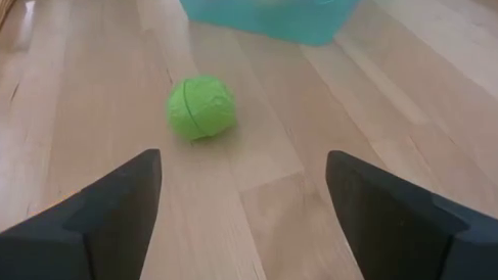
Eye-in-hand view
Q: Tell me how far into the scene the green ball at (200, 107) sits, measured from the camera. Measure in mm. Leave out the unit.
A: 237
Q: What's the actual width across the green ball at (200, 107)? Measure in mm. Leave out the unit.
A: 52
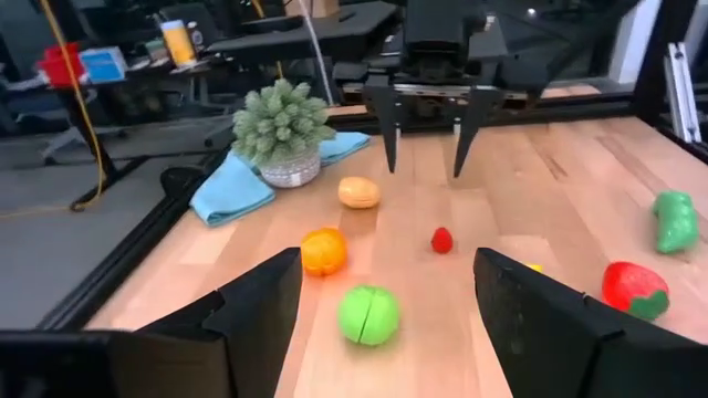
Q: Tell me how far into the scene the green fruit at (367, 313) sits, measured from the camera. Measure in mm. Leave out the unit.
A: 283
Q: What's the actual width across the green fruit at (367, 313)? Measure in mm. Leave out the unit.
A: 51
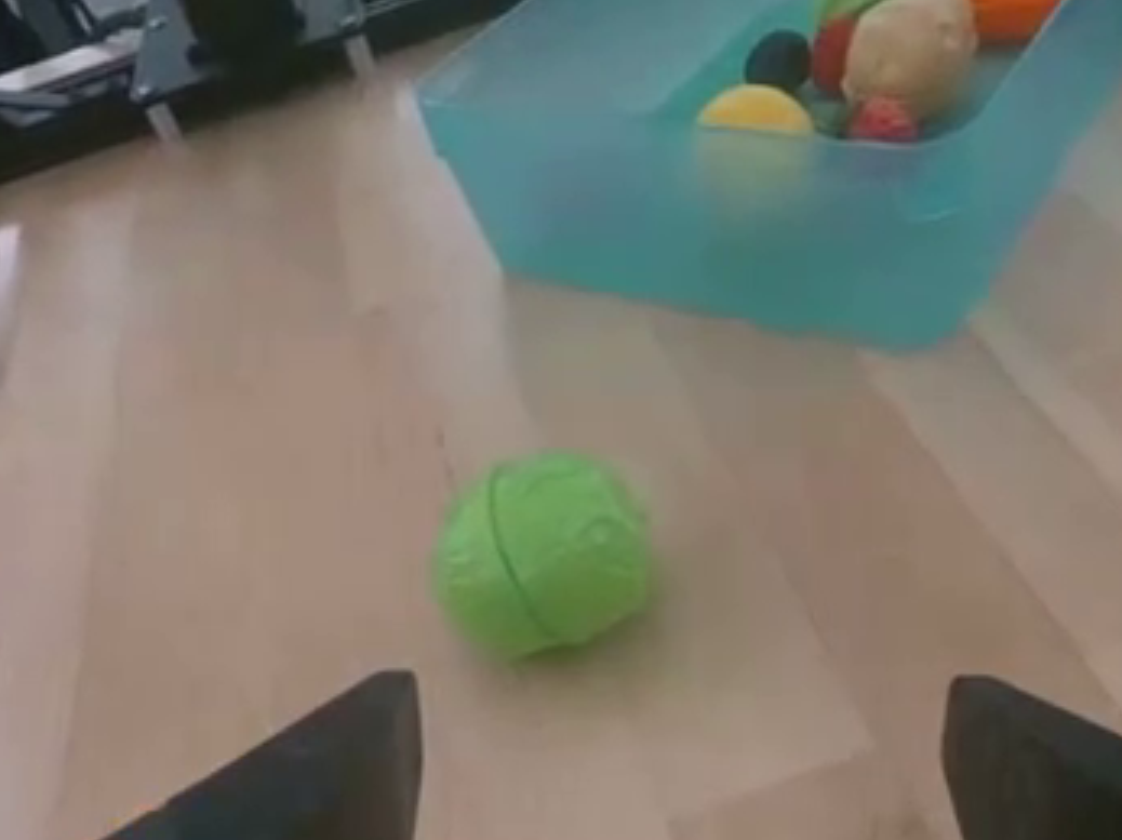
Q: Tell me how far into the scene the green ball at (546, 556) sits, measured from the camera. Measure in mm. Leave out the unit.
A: 238
